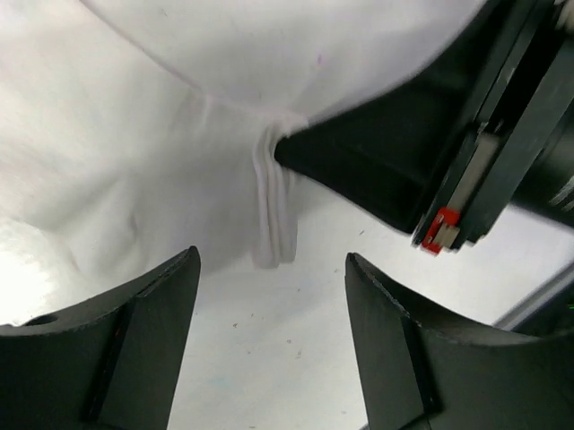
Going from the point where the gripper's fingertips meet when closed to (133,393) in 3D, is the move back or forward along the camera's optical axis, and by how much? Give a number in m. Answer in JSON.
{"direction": "back", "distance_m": 0.063}

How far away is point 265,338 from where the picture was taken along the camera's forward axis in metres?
0.220

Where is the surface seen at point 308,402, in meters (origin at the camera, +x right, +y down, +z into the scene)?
(0.016, 0.134, 0.251)

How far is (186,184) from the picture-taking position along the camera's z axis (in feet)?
0.570

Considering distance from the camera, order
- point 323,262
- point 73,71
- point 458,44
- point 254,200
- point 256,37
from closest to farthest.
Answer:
1. point 458,44
2. point 73,71
3. point 256,37
4. point 254,200
5. point 323,262

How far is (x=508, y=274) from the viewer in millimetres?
327

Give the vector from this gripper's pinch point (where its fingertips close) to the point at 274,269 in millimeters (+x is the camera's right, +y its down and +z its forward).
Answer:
(-1, 13, 61)

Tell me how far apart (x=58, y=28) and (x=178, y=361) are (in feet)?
0.444

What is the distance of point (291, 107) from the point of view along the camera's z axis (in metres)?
0.188

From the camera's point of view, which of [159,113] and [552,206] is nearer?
[552,206]

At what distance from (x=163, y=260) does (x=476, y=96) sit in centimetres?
15.4

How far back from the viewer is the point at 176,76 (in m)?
0.159

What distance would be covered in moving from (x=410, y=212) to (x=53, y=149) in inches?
6.04

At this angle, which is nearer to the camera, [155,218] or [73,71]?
[73,71]

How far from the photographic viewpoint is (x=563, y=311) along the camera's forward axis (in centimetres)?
37.3

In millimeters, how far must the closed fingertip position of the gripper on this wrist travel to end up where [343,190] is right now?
48

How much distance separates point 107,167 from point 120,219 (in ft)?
0.081

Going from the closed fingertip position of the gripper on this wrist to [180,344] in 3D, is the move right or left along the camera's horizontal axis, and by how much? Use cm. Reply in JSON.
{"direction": "left", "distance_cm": 3.1}

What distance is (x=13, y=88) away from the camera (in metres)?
0.135

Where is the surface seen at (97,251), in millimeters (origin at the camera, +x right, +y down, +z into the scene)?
(-88, 16, 163)

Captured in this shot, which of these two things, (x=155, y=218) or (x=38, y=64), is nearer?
(x=38, y=64)

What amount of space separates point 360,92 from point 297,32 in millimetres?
51

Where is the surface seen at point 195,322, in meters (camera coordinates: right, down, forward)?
(-0.051, 0.059, 0.195)

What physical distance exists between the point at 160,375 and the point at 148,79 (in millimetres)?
122

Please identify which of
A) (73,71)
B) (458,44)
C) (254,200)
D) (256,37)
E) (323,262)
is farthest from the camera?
(323,262)

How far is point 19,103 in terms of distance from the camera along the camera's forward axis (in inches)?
5.37

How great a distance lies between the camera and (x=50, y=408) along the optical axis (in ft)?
0.200
